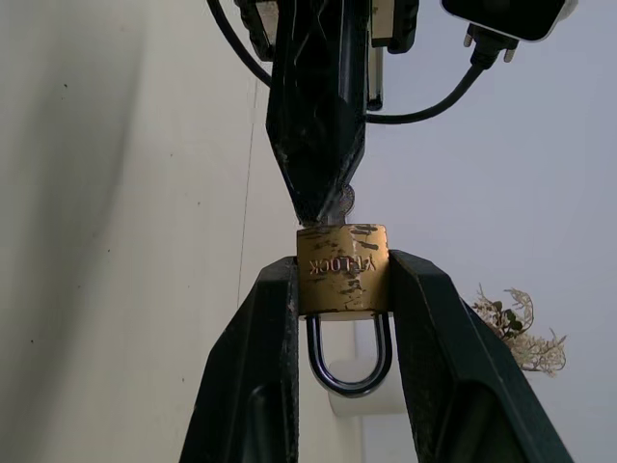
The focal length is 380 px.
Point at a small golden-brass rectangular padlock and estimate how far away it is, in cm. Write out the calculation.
Pixel: (341, 258)
Endpoints: (299, 272), (388, 272)
Size in the image = 388 - 299 = 89 px
Real size ≈ 2.2 cm
Depth = focal length * real size / size in the image = 380 * 2.2 / 89 = 9.4 cm
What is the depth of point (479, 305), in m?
0.664
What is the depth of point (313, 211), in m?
0.101
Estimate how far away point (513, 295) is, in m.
0.652
